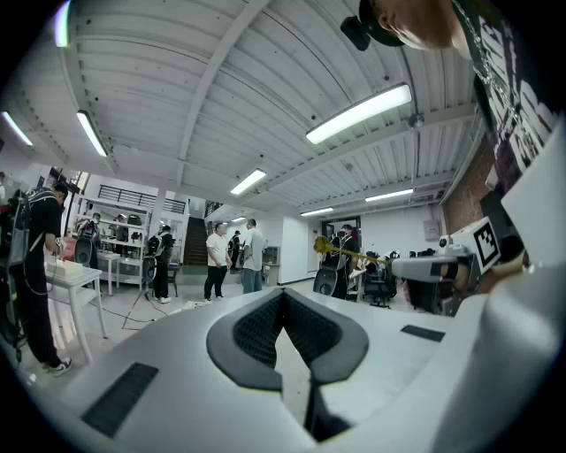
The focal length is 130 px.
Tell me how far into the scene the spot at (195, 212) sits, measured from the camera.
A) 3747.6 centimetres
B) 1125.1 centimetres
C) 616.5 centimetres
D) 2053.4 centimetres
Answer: C)
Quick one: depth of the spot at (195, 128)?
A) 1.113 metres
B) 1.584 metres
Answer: B)
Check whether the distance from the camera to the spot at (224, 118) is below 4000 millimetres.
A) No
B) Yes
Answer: B)
